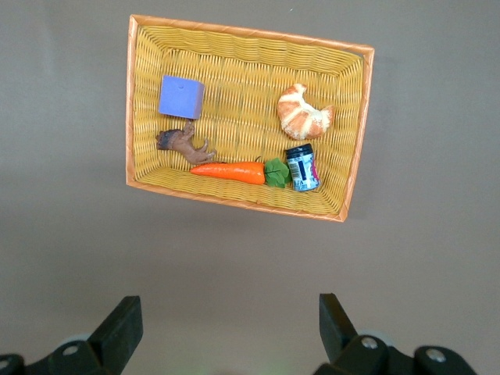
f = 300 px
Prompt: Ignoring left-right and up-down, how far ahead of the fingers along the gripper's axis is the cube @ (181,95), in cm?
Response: 36.5

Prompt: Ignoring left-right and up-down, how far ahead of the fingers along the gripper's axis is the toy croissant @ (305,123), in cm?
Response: 36.4

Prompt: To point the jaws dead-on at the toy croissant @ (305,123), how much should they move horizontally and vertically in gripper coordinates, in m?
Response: right by 0.104 / up by 0.129

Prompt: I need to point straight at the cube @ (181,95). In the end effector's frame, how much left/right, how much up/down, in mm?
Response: left by 103 / up by 175

